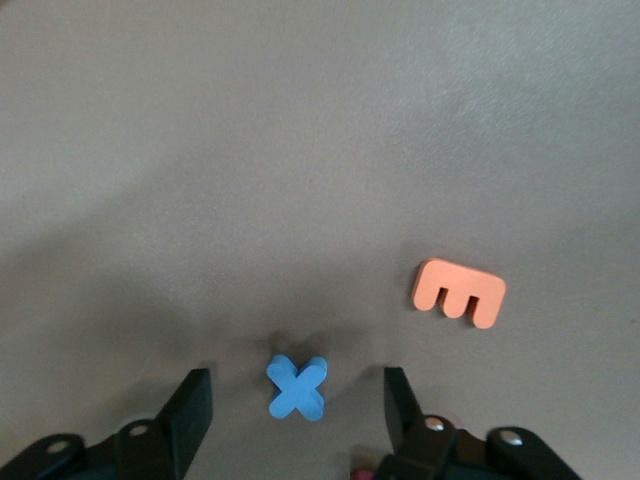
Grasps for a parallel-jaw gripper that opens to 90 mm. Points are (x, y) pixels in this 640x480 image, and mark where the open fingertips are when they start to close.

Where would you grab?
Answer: [[244, 381], [353, 389]]

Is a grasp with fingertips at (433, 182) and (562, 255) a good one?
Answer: No

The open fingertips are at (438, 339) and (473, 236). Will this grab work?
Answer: Yes

